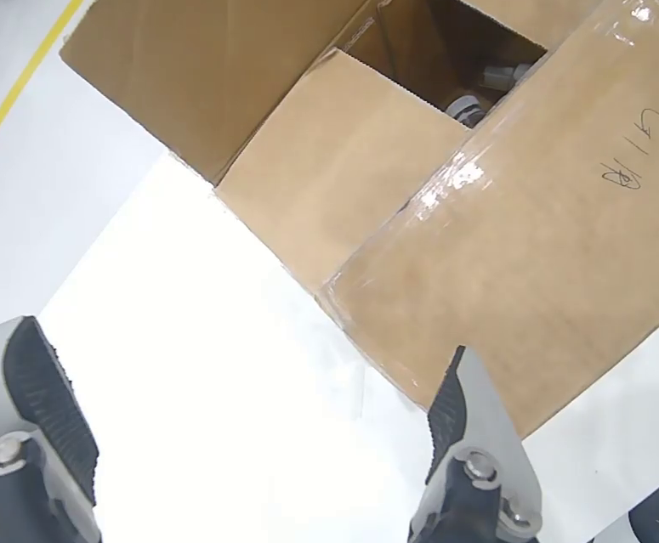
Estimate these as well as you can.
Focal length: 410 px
The depth of point (x=345, y=70) is 273 mm.
The z-distance from the camera to point (x=76, y=189) is 1441 mm.
Point (x=224, y=369) lies at roughly 425 mm from the camera.
Between point (x=162, y=245) and point (x=353, y=100), the object deeper in the scene is point (x=162, y=245).
